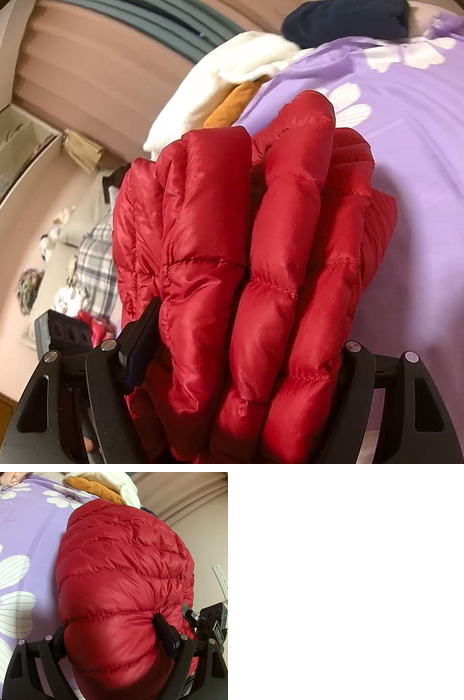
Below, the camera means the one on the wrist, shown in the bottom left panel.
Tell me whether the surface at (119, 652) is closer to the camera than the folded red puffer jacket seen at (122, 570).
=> yep
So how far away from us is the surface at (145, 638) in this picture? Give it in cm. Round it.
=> 8 cm
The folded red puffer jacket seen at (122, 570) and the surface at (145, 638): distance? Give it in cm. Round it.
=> 6 cm
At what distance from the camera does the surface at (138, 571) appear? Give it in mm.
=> 89 mm
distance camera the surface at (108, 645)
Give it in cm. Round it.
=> 6 cm
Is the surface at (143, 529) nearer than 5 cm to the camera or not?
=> nope
